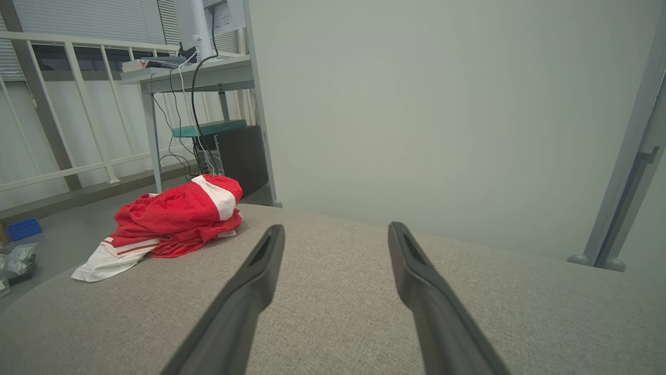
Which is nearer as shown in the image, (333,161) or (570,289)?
(570,289)

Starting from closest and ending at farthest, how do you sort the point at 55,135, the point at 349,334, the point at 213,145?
the point at 349,334
the point at 213,145
the point at 55,135

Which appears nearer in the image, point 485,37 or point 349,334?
point 349,334

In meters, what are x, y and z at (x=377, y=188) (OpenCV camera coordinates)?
(0.137, -0.065, 0.786)

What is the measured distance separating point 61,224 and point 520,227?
2.426 m

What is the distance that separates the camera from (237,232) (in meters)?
0.493

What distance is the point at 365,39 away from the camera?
2.116 feet

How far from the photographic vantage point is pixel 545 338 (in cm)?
24.2

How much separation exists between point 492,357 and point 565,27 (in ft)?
2.270

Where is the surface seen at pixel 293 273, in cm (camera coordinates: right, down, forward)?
(-5.5, 8.9, 35.8)

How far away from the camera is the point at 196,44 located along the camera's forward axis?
1.037 metres

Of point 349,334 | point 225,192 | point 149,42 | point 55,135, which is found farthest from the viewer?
point 149,42

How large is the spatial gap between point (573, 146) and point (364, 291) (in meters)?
0.564

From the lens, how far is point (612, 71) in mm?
453

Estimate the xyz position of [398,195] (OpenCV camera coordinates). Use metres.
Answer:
(0.195, -0.041, 0.760)

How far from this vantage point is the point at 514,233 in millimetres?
641

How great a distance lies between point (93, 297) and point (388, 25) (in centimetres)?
78.1

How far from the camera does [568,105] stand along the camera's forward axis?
1.657 ft

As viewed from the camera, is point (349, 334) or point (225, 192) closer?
point (349, 334)

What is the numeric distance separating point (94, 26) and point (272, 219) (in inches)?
97.05

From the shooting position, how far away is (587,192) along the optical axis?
1.769 ft

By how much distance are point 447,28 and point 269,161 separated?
673 millimetres

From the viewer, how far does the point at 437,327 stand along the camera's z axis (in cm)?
6.4
